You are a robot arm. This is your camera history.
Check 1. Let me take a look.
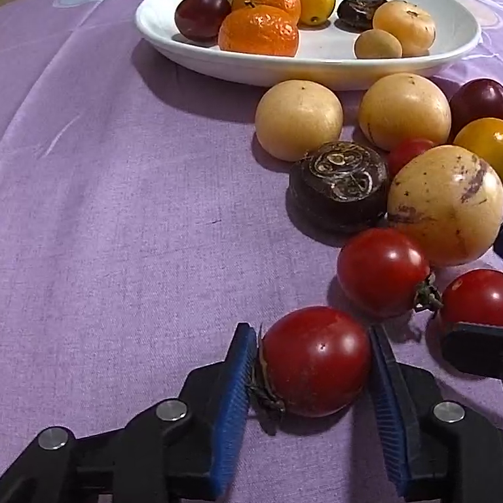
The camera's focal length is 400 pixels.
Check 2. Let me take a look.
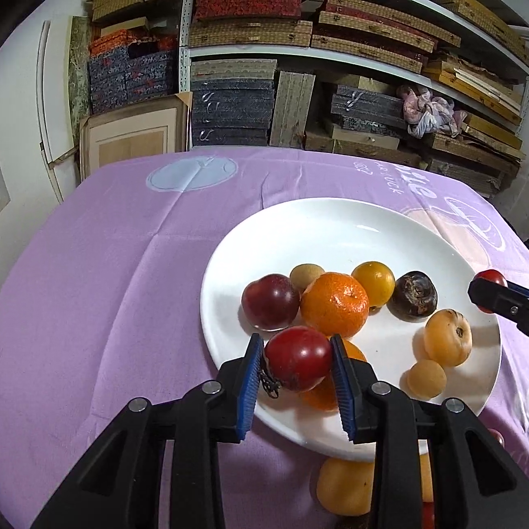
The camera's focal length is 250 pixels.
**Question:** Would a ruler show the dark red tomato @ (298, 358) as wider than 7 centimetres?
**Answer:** no

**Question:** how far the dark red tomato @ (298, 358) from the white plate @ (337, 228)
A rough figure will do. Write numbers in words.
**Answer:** twenty centimetres

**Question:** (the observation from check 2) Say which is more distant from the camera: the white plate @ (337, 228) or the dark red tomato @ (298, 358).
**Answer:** the white plate

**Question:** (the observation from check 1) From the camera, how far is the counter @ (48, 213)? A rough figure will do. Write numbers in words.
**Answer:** sixteen centimetres

